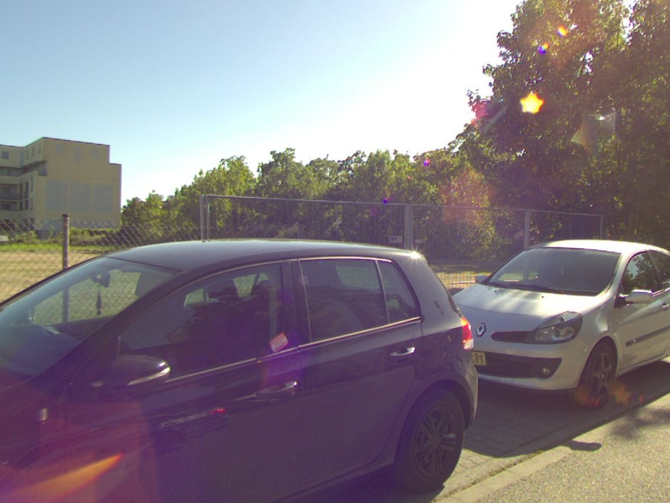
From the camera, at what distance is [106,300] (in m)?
2.91

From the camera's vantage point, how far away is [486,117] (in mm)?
15925

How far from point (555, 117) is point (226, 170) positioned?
187 feet

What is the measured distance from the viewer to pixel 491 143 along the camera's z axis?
1562 cm

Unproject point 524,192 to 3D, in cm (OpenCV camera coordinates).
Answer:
(492, -150, 1481)

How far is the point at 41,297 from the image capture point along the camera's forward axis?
3.24m

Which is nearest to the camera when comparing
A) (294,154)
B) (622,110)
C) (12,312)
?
(12,312)

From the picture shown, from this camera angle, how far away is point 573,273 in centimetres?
718

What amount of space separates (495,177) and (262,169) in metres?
52.9

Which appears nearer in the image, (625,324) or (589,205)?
(625,324)

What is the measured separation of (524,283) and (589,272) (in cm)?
178

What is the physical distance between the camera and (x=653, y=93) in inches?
580

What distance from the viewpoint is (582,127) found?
1364cm

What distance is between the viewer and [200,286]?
272cm

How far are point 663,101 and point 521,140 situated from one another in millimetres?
3231

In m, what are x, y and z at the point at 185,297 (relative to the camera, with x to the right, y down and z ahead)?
(-1.03, 0.30, 3.95)

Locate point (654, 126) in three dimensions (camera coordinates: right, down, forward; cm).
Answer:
(812, -305, 1438)

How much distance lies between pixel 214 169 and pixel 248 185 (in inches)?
381

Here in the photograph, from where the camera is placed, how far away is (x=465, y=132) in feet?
46.7

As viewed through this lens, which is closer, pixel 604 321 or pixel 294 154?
pixel 604 321

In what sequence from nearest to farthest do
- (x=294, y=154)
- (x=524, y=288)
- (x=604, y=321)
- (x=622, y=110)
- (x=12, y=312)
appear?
(x=12, y=312)
(x=604, y=321)
(x=524, y=288)
(x=622, y=110)
(x=294, y=154)

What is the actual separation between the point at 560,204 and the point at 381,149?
1318 inches

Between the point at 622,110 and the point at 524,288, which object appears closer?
the point at 524,288
